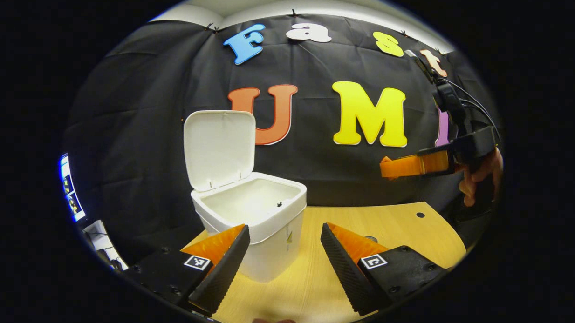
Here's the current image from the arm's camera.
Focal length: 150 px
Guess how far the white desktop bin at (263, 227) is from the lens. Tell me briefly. Estimated at 20.4 centimetres.
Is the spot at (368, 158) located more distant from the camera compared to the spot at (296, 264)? Yes
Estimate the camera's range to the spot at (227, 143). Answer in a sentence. It's roughly 32.6 centimetres from the lens.
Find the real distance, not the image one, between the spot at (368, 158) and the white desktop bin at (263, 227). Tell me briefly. About 53.8 centimetres apart.
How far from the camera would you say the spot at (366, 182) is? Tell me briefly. About 59.8 centimetres from the camera.
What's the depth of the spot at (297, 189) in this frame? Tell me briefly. 33.6 centimetres.
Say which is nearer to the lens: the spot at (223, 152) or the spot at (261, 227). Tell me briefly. The spot at (261, 227).
